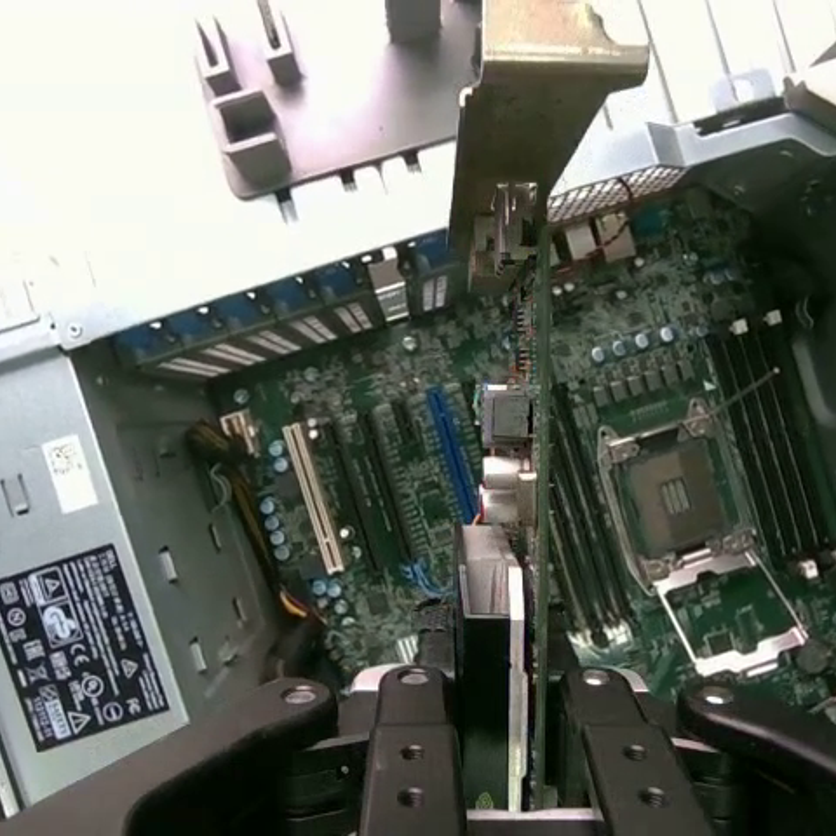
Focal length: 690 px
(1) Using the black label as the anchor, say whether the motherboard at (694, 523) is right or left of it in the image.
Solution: Right.
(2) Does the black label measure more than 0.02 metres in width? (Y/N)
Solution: Y.
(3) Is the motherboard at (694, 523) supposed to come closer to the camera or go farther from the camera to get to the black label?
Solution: Closer.
